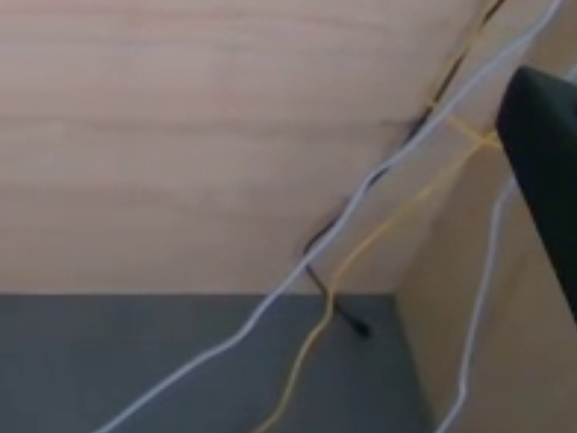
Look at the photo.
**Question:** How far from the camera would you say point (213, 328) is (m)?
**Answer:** 1.311 m

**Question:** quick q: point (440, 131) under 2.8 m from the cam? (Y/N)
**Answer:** Y

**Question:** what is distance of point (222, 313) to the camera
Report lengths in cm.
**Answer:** 132.9 cm

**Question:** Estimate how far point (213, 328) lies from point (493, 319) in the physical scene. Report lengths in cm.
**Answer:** 34.3 cm

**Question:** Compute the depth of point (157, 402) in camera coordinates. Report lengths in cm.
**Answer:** 123.5 cm

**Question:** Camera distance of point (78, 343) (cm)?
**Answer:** 125.2 cm

